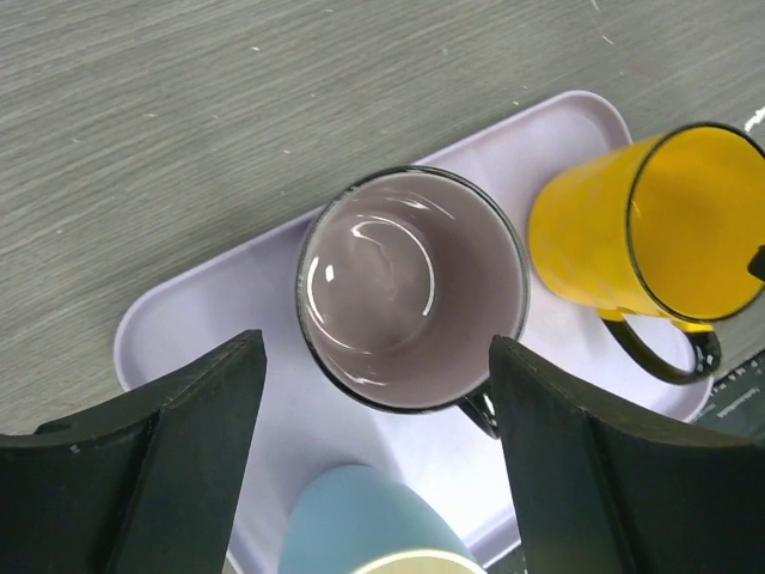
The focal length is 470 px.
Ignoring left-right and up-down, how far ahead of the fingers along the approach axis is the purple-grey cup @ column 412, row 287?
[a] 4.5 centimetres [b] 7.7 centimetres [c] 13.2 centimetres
b
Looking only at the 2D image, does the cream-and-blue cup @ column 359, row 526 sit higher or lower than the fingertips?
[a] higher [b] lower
b
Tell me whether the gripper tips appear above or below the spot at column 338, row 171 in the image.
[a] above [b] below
b
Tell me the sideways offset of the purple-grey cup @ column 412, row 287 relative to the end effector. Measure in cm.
1.8 centimetres to the right
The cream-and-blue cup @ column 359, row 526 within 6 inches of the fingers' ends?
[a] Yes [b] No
a
